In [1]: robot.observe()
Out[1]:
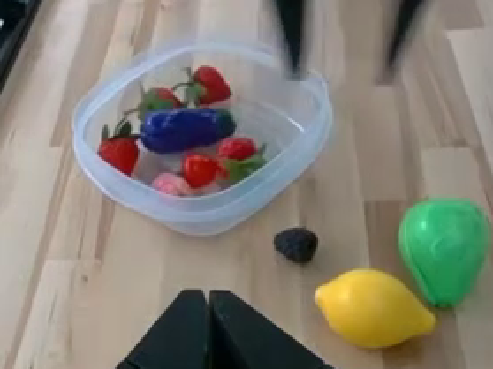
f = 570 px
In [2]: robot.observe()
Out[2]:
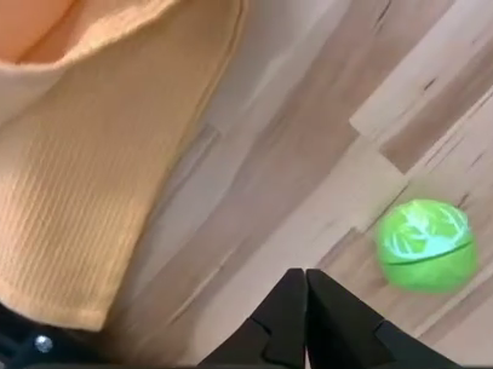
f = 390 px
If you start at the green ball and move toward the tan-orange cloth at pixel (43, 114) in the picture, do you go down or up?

Up.

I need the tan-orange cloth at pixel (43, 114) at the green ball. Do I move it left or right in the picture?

Right.

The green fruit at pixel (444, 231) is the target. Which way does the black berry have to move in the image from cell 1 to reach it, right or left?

Right.

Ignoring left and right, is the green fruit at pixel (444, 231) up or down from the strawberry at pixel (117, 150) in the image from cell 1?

Down.

